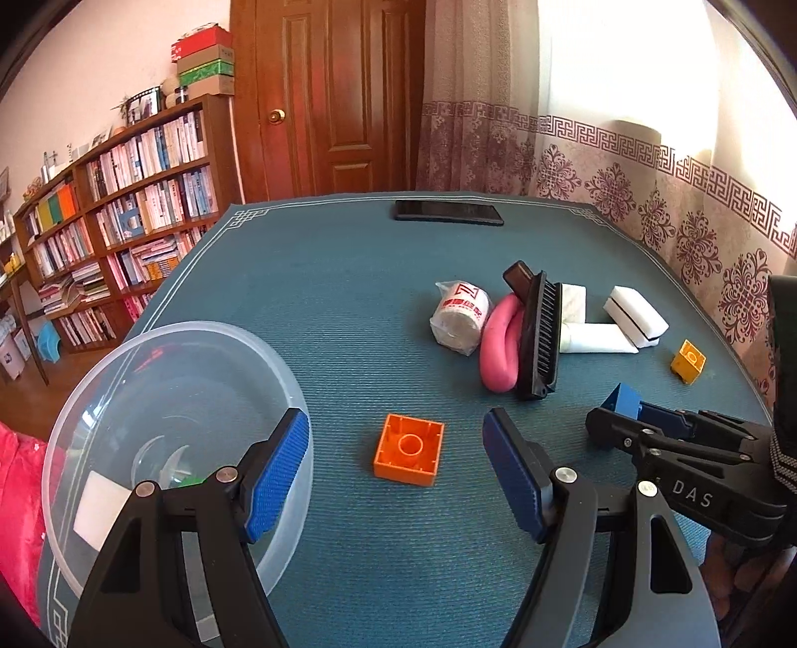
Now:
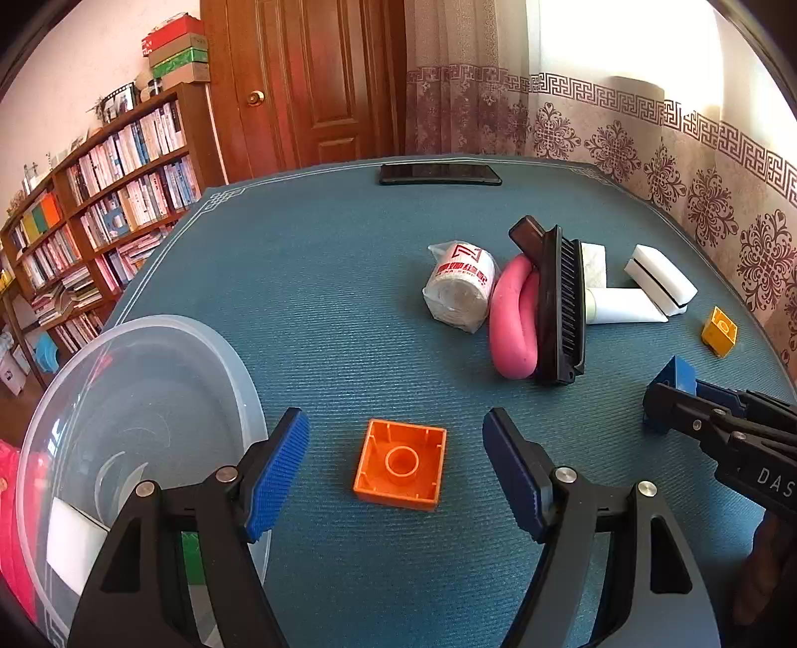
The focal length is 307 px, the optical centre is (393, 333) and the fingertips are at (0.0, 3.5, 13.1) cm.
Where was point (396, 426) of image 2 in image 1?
[407, 420]
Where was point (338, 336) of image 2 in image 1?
[359, 352]
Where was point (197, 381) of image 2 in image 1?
[238, 377]
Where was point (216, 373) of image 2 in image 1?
[260, 371]
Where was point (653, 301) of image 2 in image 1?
[626, 335]
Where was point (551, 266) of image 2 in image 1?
[534, 304]
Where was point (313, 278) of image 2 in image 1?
[334, 301]
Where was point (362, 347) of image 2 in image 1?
[378, 362]
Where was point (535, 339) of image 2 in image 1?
[516, 362]
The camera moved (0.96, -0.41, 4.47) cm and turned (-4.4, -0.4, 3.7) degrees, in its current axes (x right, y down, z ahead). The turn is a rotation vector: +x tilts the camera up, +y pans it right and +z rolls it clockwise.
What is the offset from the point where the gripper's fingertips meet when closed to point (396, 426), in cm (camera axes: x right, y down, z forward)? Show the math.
Match in image 1: (407, 420)
Lens distortion: small
Without the rotation = (407, 420) rotated by (4.4, 0.4, -3.7) degrees = (414, 394)
Parallax in y = 394 - 426 = -32 px
Pixels from centre = 394 - 333 = 61 px
Depth = (focal length * move down - pixels from centre * move ahead) / parallax = (307 * (-0.41) - 61 * 4.47) / (-32) = (-125.87 - 272.67) / (-32) = -398.54 / (-32) = 12.5 cm
Right of the camera = (x - centre x) * depth / focal length = (396 - 393) * 12.5 / 307 = 0.1 cm
Down from the camera = (y - centre y) * depth / focal length = (426 - 333) * 12.5 / 307 = 3.8 cm
Offset = (right, down, depth) - fingertips = (0.1, 3.8, 12.5) - (0.0, 3.5, 13.1) = (0.1, 0.3, -0.6) cm
Between the fingers? yes
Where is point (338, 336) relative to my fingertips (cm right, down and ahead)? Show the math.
Match in image 1: (359, 352)
Lens distortion: small
Without the rotation = (359, 352) rotated by (4.4, 0.4, -3.7) degrees = (362, 330)
Parallax in x = 362 - 338 = 24 px
Pixels from centre = 362 - 393 = -31 px
Depth = (focal length * move right - pixels from centre * move ahead) / parallax = (307 * 0.96 - (-31) * 4.47) / 24 = (294.72 - (-138.57)) / 24 = 433.29 / 24 = 18.1 cm
Right of the camera = (x - centre x) * depth / focal length = (338 - 393) * 18.1 / 307 = -3.2 cm
Down from the camera = (y - centre y) * depth / focal length = (336 - 333) * 18.1 / 307 = 0.2 cm
Offset = (right, down, depth) - fingertips = (-3.2, 0.2, 18.1) - (0.0, 3.5, 13.1) = (-3.2, -3.3, 5.0) cm
Between the fingers? no
